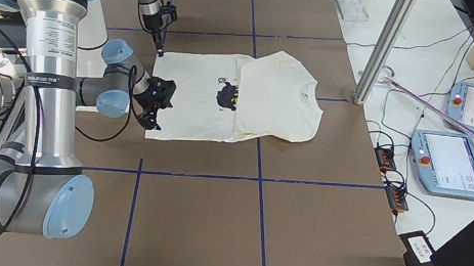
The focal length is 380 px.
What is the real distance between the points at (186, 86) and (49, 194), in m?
0.98
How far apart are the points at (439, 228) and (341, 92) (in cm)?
60.3
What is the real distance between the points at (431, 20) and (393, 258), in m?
1.53
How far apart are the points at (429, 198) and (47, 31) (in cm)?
130.6
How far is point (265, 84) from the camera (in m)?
1.50
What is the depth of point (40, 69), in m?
0.63
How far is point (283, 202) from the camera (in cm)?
119.1
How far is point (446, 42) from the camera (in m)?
1.84
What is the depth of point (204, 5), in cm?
185.4
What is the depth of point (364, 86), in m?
1.36
